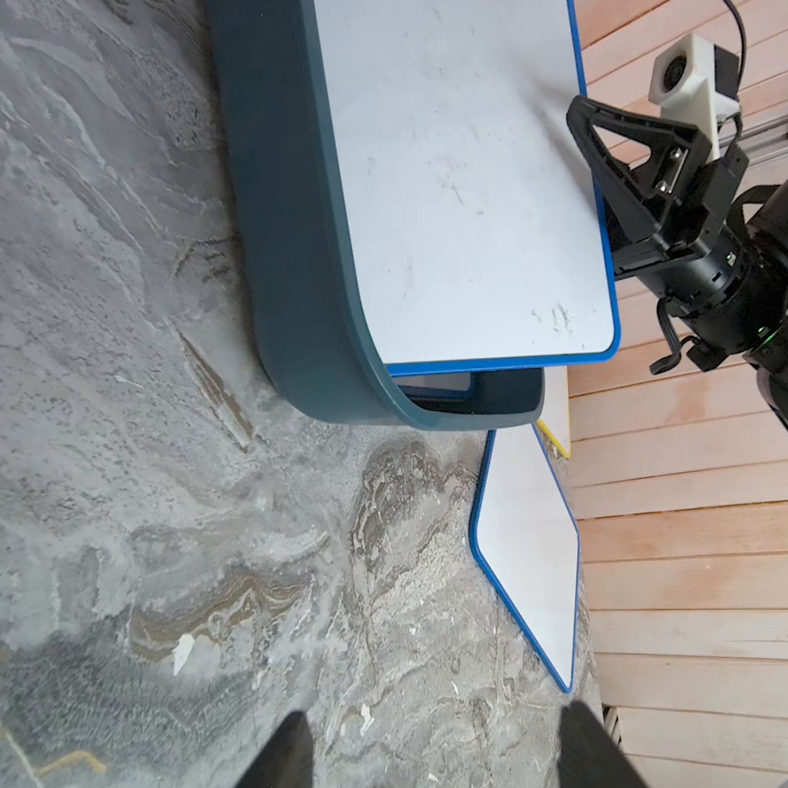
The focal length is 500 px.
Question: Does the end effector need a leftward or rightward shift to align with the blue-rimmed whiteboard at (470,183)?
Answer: The blue-rimmed whiteboard at (470,183)? right.

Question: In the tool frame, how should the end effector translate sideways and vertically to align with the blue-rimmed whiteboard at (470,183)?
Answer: The gripper should go 1.6 centimeters to the right and 8.5 centimeters up.

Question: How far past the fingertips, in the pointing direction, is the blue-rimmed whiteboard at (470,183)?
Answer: 20.5 centimeters more.

